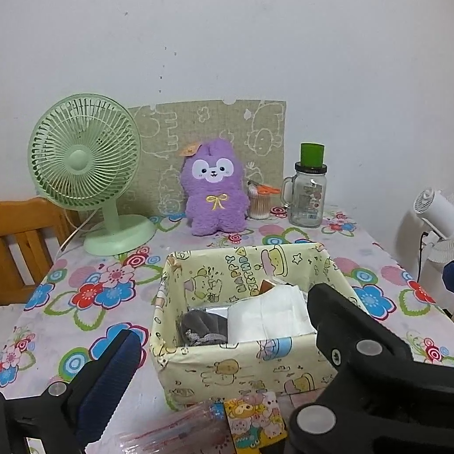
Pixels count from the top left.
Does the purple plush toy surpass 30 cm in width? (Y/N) N
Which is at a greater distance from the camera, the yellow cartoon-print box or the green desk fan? The green desk fan
